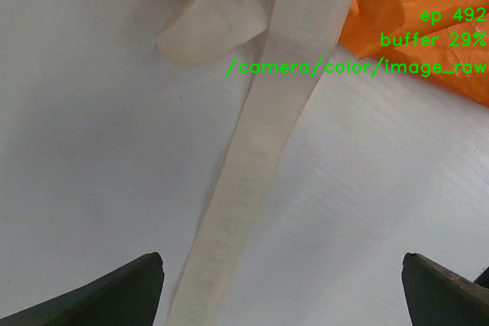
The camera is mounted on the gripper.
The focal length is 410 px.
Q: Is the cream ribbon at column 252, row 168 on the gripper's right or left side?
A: left
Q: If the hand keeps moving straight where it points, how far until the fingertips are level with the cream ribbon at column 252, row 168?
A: 6.0 centimetres
